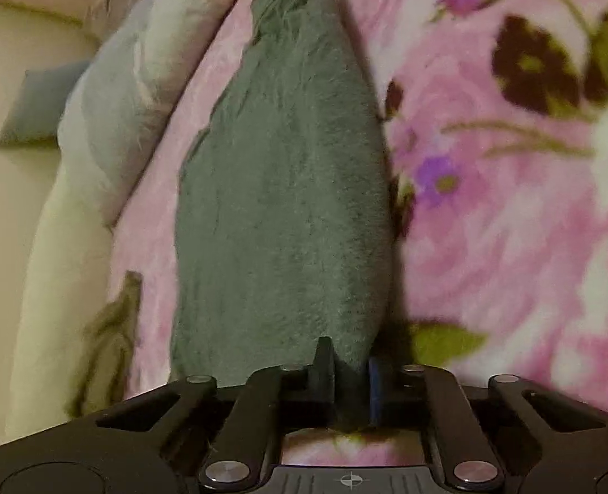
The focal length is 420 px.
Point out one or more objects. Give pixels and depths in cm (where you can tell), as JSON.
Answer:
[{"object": "pink floral blanket", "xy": [551, 253]}, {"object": "pale grey cushion", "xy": [98, 123], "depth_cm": 87.9}]

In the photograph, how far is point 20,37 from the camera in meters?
1.431

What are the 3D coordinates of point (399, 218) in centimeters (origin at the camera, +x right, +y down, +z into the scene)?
(3.4, -1.0, 14.6)

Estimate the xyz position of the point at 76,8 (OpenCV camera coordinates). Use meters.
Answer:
(-1.086, -1.079, 1.519)

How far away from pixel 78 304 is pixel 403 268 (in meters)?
1.158

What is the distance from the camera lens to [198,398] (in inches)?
3.23

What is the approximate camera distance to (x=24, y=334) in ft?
3.252

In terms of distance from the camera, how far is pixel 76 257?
111.5 centimetres

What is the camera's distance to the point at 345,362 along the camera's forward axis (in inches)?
4.75

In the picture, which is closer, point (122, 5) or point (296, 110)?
point (296, 110)

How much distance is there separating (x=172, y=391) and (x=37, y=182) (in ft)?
5.009

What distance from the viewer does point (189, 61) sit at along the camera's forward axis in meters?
0.678

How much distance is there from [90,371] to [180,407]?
68.6 cm

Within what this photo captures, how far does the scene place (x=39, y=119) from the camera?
50.11 inches

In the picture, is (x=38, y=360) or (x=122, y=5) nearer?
(x=38, y=360)

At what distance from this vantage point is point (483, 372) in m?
0.111

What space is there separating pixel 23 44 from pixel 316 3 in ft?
6.341

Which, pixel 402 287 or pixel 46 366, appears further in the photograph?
pixel 46 366
